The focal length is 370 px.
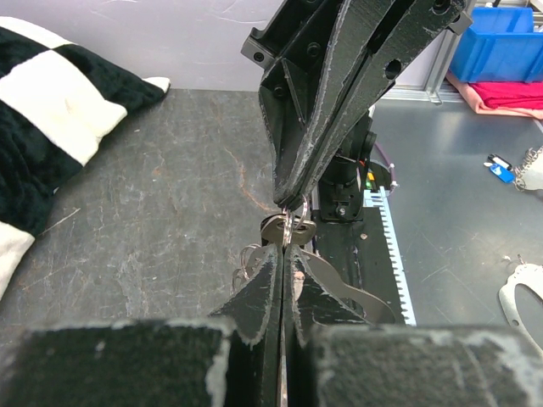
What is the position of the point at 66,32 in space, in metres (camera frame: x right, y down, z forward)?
(-0.422, -0.353, 0.771)

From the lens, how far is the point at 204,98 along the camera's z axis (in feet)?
2.604

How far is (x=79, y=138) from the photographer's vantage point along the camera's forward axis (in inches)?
22.82

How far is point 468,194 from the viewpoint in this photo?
0.629 metres

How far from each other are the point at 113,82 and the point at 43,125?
0.171 m

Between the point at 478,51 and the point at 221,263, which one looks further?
the point at 478,51

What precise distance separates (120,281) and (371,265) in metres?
0.354

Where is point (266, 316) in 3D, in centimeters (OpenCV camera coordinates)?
(-0.1, 2.5, 8.0)

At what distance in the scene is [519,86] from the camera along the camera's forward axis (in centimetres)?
80.1

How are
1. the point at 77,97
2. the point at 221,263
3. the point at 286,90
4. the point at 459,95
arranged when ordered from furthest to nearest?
the point at 459,95, the point at 77,97, the point at 221,263, the point at 286,90

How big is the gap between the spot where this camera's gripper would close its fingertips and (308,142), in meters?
0.049

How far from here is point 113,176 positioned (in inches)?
25.13

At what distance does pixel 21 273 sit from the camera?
51.6 cm

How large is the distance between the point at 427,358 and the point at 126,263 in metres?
0.550

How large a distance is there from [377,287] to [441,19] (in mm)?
410

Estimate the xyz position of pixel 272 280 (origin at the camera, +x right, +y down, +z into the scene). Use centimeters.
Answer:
(0.0, 2.2, 10.5)

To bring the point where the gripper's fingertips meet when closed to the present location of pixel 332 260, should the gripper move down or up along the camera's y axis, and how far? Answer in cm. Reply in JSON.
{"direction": "down", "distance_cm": 6.6}

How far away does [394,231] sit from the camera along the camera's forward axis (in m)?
0.574

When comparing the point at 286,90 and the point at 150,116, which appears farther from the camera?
the point at 150,116

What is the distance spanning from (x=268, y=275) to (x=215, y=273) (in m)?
0.428

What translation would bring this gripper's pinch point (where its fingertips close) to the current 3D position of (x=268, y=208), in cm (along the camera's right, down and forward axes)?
(-0.9, -1.1, 45.3)

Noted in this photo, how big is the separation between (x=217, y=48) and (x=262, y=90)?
651 mm

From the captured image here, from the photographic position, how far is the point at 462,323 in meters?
0.478

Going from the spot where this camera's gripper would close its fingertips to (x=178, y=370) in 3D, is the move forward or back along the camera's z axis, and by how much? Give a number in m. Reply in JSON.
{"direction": "back", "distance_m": 0.118}

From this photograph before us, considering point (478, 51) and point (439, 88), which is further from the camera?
point (439, 88)

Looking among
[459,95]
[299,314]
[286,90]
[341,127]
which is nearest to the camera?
[299,314]

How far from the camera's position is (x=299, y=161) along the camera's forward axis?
162mm
